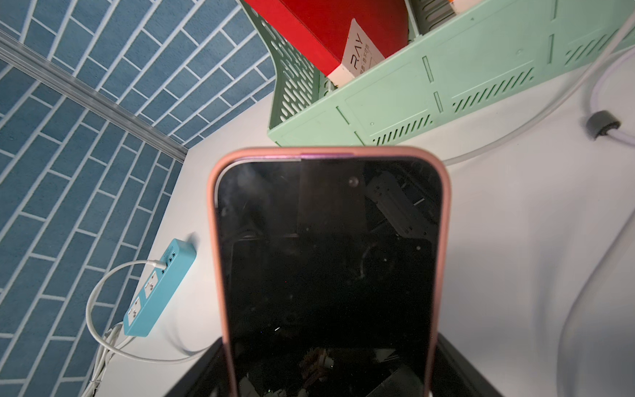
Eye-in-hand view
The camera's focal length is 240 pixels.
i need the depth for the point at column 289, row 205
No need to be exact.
Approximately 8 cm.
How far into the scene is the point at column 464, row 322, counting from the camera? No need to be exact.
Estimated at 17 cm.
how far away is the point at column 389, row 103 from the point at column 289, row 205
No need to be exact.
Roughly 19 cm.
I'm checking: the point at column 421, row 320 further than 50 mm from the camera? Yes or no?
yes
